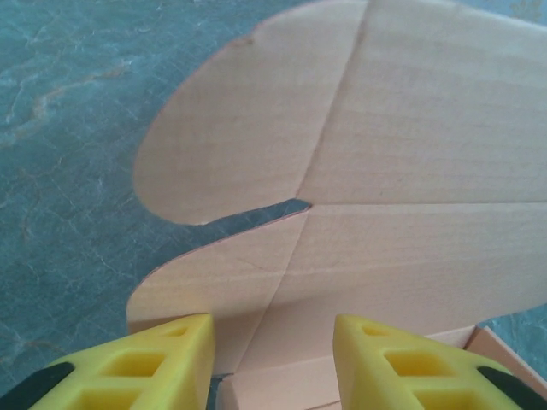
Question: How would you describe where the paper box at (391, 114) is, relative to the fingers, on all three gripper axes?
A. 1 in left / 2 in down / 0 in back
B. 1 in right / 2 in down / 0 in back
C. 1 in left / 2 in up / 0 in back
D. 1 in right / 2 in up / 0 in back
Answer: D

